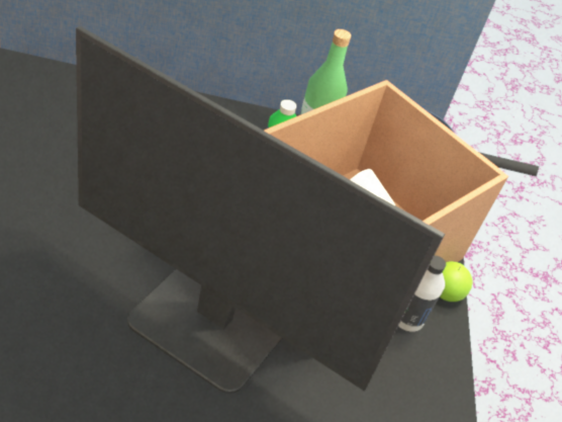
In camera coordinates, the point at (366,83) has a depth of 71.8 in.
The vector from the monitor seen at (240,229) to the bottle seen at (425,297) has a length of 14.5 in.
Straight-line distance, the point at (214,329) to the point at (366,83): 34.0 in.
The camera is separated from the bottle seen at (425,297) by 47.8 in.
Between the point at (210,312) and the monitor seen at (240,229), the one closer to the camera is the monitor seen at (240,229).
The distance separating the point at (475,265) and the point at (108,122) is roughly 66.7 in.
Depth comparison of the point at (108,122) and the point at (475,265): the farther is the point at (475,265).
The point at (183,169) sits 40.1 in from the camera.
